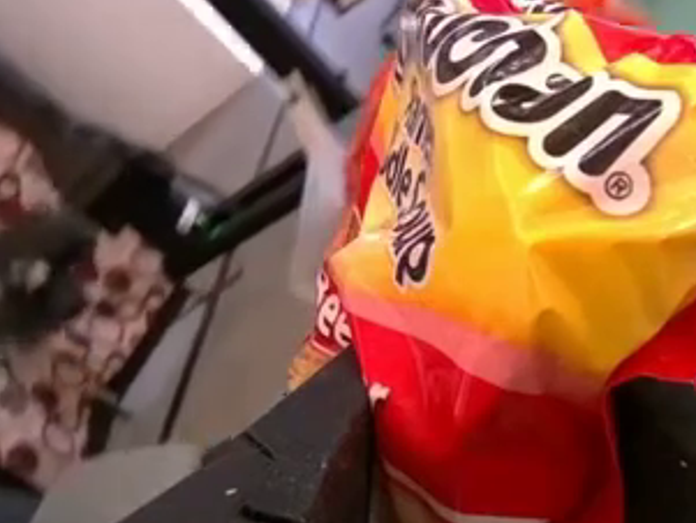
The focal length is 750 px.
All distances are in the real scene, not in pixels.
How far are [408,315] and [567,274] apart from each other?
20mm

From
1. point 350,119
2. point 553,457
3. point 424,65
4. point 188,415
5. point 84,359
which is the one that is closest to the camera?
point 553,457

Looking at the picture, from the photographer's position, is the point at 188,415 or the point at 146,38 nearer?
the point at 188,415

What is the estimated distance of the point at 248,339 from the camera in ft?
7.918

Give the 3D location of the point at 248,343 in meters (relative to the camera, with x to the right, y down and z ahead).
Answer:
(-0.301, 0.255, 2.401)

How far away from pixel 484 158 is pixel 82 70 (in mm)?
3588

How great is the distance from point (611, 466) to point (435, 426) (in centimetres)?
2.1

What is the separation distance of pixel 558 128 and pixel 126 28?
3542mm

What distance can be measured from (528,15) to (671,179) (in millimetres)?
39

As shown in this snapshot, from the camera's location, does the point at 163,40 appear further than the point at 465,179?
Yes

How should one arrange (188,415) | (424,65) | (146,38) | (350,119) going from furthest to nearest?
(146,38), (188,415), (350,119), (424,65)

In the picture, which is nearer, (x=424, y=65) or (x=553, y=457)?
(x=553, y=457)

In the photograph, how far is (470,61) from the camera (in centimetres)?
10.2

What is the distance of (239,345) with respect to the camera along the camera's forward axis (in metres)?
2.443

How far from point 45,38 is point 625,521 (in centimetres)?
359.1

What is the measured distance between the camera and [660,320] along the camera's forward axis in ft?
0.258

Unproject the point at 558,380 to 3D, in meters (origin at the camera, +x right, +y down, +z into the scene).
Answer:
(0.022, 0.013, 0.079)

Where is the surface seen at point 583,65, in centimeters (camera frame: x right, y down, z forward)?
(3.0, -2.5, 9.3)

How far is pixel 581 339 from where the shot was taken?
0.078m

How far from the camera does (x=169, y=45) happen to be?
11.208 feet

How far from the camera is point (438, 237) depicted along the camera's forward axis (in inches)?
3.50

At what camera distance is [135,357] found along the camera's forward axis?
2.962 metres

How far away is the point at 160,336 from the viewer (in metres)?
2.974
